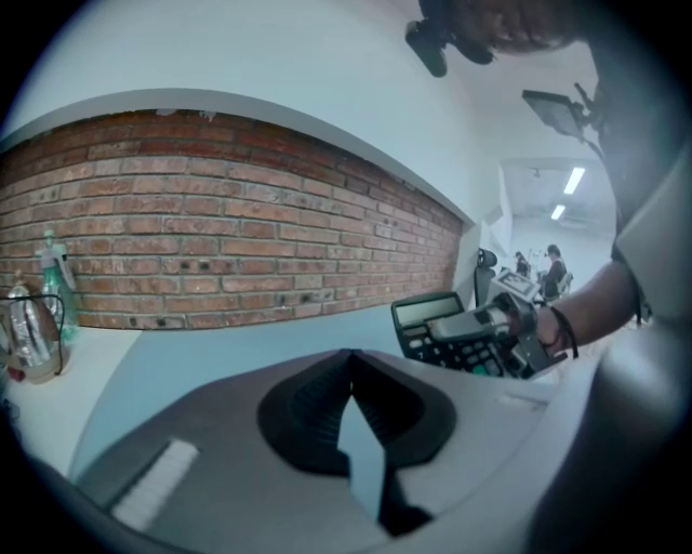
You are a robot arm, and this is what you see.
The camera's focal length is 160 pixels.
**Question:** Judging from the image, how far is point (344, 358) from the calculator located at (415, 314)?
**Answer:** about 5.9 in

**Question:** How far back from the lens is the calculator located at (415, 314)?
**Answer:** about 8.4 in

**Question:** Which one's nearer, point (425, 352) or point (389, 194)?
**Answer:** point (425, 352)

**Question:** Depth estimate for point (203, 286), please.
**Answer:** about 15.6 in

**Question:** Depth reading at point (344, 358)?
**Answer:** about 3.9 in

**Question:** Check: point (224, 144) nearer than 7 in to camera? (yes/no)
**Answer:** no

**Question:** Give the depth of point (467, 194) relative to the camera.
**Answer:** about 40.8 in

